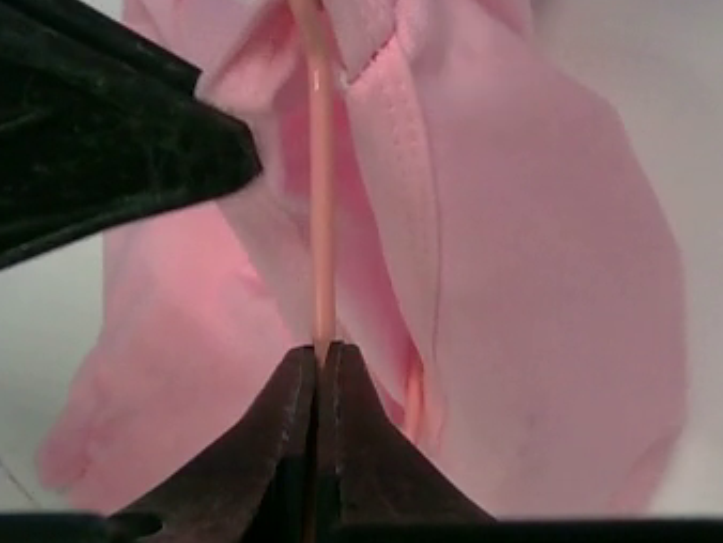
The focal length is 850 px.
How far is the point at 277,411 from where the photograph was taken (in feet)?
0.365

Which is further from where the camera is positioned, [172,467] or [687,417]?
[172,467]

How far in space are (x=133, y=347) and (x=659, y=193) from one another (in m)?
0.252

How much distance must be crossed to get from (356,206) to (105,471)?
0.291 m

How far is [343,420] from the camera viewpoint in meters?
0.108

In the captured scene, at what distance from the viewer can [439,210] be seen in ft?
0.534

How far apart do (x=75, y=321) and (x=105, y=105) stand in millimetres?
342

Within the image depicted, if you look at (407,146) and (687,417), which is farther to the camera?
(687,417)

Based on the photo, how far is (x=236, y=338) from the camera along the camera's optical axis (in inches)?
14.98

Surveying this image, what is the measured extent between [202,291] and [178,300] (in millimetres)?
14

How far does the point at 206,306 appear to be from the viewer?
39.4 cm

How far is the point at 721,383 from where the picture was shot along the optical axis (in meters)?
0.294

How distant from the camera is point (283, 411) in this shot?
11.1cm

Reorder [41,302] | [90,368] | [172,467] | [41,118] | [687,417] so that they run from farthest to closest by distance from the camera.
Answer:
[41,302], [90,368], [172,467], [687,417], [41,118]

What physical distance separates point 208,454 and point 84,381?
355 millimetres

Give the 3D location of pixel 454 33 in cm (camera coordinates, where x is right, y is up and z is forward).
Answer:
(1.8, 4.7, 16.5)

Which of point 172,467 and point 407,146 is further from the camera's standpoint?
point 172,467

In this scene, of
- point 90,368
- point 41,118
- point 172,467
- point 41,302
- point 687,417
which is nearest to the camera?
point 41,118

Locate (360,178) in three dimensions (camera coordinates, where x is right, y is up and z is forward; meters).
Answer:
(0.000, 0.018, 0.160)

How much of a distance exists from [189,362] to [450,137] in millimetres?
257

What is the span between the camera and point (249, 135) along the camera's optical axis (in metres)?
0.148

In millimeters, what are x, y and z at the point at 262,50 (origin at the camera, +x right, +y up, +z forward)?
(-18, 39, 149)

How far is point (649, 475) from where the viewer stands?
0.295m
